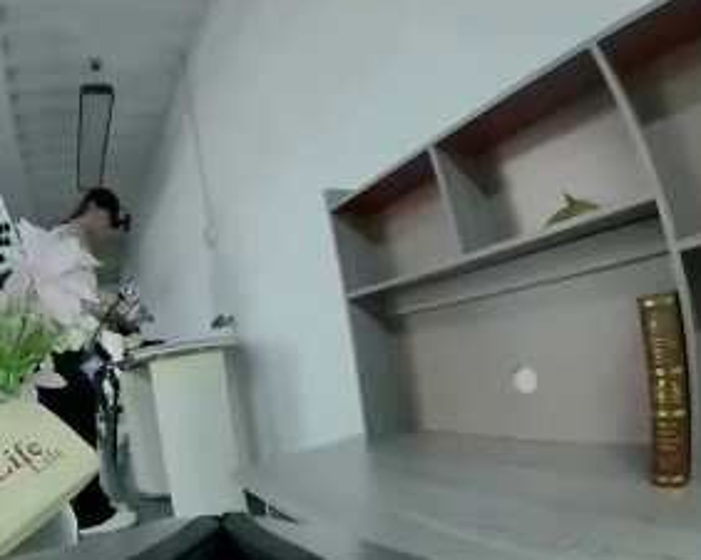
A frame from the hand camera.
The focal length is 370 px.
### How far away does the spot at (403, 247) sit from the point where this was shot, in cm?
93.7 cm

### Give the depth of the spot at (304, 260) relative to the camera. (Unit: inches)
49.8 in

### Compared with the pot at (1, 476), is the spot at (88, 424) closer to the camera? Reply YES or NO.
NO

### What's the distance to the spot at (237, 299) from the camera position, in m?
1.679 m

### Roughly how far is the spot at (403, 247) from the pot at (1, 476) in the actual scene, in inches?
34.9 in

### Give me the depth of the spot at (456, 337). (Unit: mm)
830 mm

